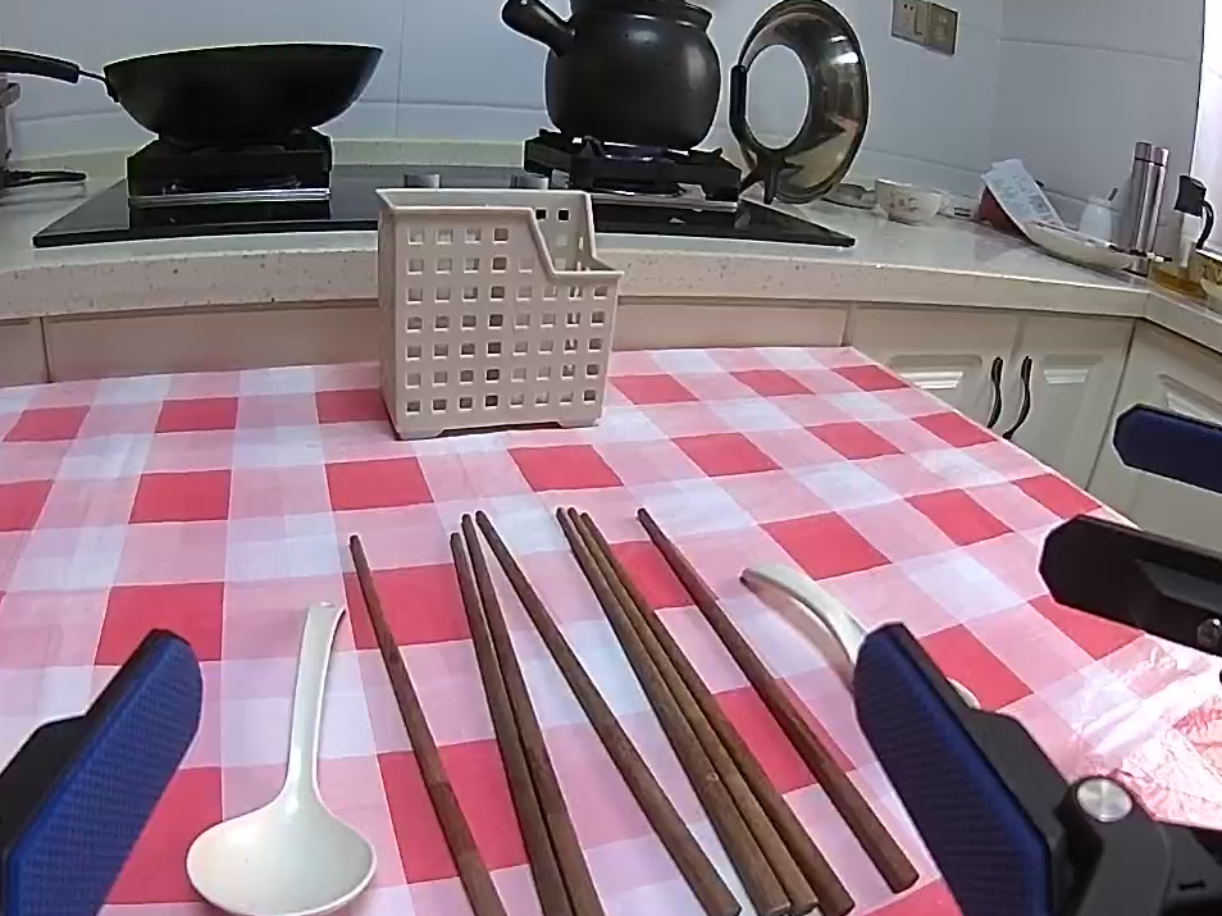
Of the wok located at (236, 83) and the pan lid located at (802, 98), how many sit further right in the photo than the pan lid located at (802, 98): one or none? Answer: none
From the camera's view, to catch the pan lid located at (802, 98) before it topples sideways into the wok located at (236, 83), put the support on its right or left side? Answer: left
